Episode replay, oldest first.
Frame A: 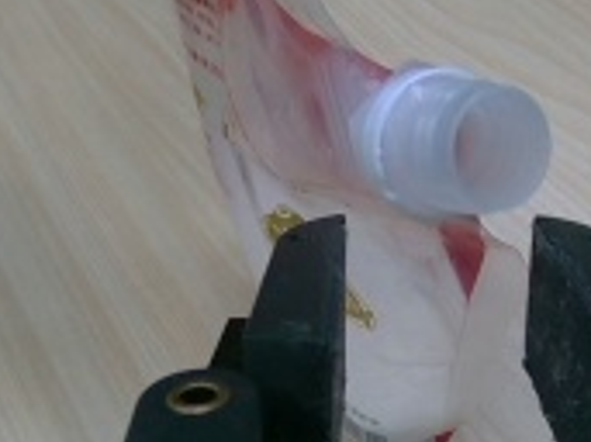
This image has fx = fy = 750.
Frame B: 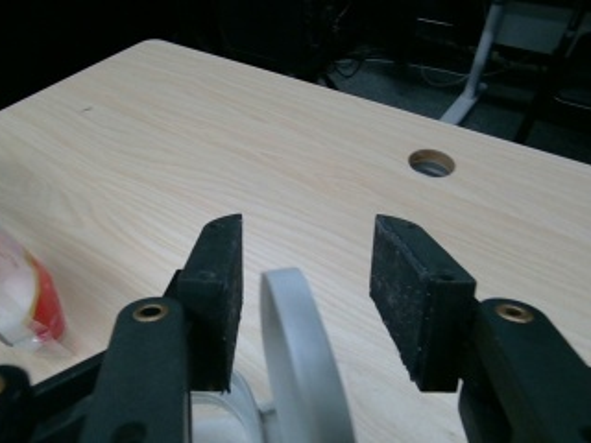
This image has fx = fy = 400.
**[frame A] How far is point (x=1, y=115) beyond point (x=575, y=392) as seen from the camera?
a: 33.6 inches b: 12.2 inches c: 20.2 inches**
b

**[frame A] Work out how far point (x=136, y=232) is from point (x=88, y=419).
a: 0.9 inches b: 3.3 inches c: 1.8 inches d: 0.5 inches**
b

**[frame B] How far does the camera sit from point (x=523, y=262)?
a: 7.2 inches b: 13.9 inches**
b

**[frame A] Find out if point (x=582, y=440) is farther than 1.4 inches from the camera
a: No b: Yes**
b

